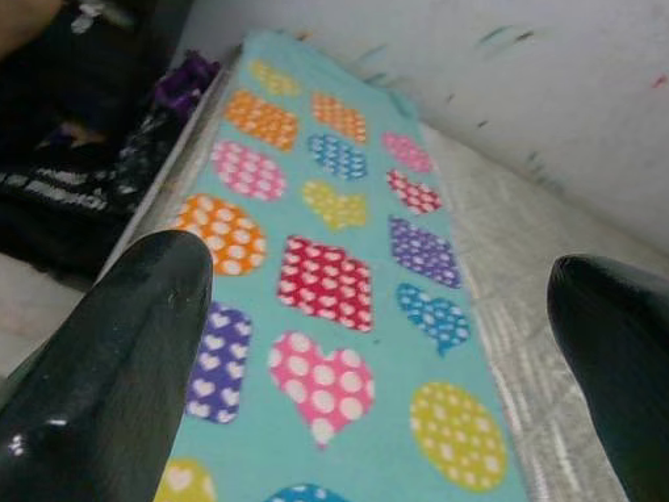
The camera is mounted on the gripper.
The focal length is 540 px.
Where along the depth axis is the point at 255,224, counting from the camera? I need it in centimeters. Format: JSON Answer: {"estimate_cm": 70.4}
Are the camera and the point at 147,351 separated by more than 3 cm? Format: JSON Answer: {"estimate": true}
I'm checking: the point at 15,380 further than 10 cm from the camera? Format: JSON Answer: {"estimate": false}
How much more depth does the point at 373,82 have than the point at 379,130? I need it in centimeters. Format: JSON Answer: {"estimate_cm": 19.4}
